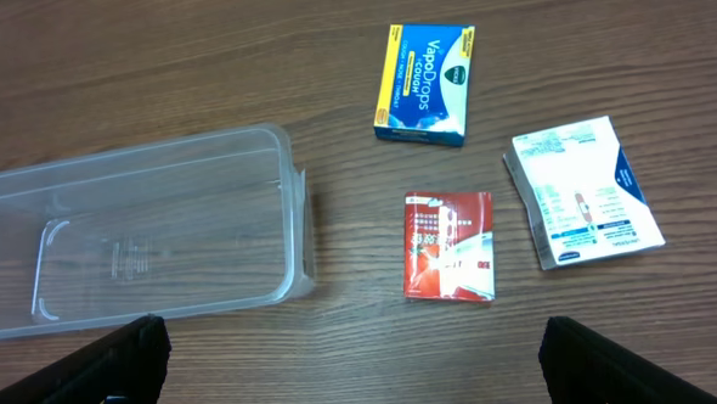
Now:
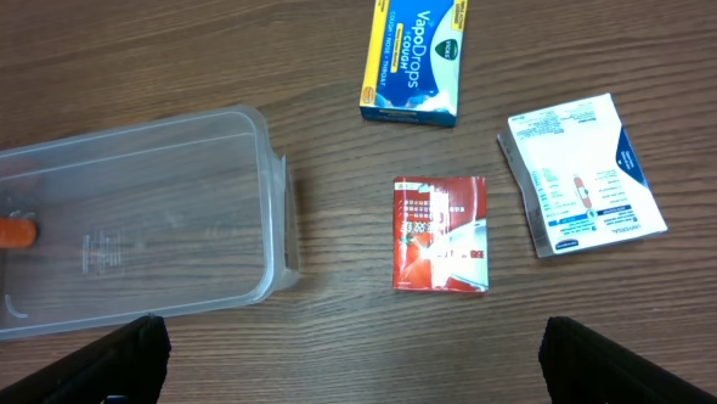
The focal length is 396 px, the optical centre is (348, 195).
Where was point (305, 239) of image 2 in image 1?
[321, 249]
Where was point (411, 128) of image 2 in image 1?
[422, 147]
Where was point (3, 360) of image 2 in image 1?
[34, 360]
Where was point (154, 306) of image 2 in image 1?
[175, 307]
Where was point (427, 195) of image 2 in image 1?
[436, 209]
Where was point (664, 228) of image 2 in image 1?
[662, 242]
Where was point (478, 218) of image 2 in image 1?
[484, 231]
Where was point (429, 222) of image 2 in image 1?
[438, 234]
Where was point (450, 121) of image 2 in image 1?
[458, 140]
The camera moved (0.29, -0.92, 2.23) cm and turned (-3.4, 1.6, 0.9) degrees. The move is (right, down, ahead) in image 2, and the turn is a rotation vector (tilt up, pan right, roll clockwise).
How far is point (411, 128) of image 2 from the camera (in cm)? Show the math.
Same point in image 1: (422, 147)
Lens distortion: small
With the camera's turn undone = (422, 147) rotated by (3.4, -1.6, -0.9) degrees = (410, 122)
Disparity in y = 122 - 128 = -6 px, too small to triangulate
Depth by eye ≈ 35.1 cm
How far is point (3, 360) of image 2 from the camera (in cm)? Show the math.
Same point in image 1: (34, 360)
Lens distortion: small
With the camera's turn undone = (34, 360) rotated by (3.4, -1.6, -0.9) degrees = (26, 341)
Disparity in x = 26 - 3 = 23 px
Pixels from centre = 26 - 348 = -322 px
Depth = (focal length × move right - pixels from centre × move ahead) / disparity = (396 × 0.29 - (-322) × 2.23) / 23 = (114.84 - (-718.06)) / 23 = 832.9 / 23 = 36.2 cm
